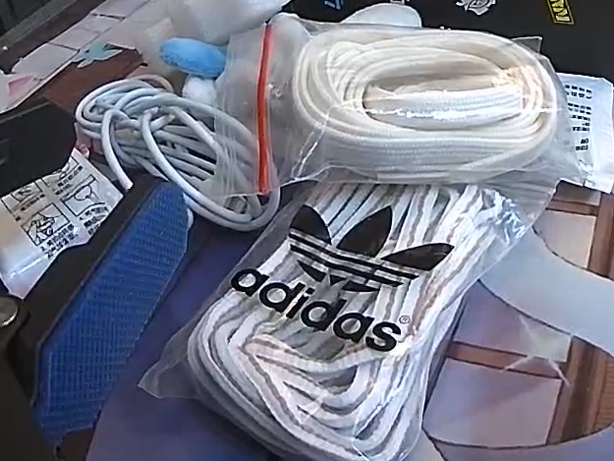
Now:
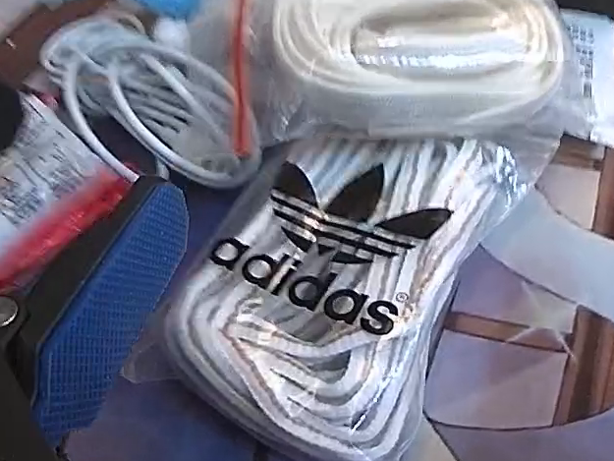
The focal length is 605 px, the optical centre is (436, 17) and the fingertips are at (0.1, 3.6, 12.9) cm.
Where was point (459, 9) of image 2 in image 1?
[461, 68]
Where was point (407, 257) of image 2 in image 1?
[410, 286]
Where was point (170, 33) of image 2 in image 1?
[198, 92]
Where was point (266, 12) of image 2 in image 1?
[286, 72]
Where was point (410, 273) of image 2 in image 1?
[413, 300]
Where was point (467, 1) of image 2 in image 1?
[468, 61]
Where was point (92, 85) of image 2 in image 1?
[124, 136]
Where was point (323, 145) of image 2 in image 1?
[338, 191]
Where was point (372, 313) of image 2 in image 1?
[377, 333]
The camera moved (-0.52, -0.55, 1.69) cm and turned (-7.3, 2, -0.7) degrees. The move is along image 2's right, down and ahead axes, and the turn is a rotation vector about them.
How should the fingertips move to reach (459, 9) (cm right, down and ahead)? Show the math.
In image 1: (461, 68)
Lens distortion: small
Corrected for the turn = (461, 68) rotated by (7.3, -2, 0.7) degrees = (440, -9)
Parallax in x = 440 - 459 = -19 px
Pixels from centre = 440 - 436 = 4 px
Depth = (focal length · move right - pixels from centre · move ahead) / parallax = (605 · (-0.52) - 4 · 1.69) / (-19) = (-314.6 - 6.76) / (-19) = -321.36 / (-19) = 16.9 cm
Right of the camera = (x - centre x) · depth / focal length = (459 - 436) · 16.9 / 605 = 0.6 cm
Down from the camera = (y - centre y) · depth / focal length = (9 - 17) · 16.9 / 605 = -0.2 cm
From the fingertips = (right, down, depth) - fingertips = (0.6, -0.2, 16.9) - (0.1, 3.6, 12.9) = (0.5, -3.8, 4.0) cm
Between the fingers? no
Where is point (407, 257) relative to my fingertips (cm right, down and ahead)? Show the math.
In image 1: (410, 286)
Lens distortion: too large to triangulate
Estimated depth ≈ 12.5 cm
Right of the camera ≈ -0.6 cm
Down from the camera ≈ 5.2 cm
From the fingertips = (right, down, depth) - fingertips = (-0.6, 5.2, 12.5) - (0.1, 3.6, 12.9) = (-0.7, 1.6, -0.4) cm
Between the fingers? maybe
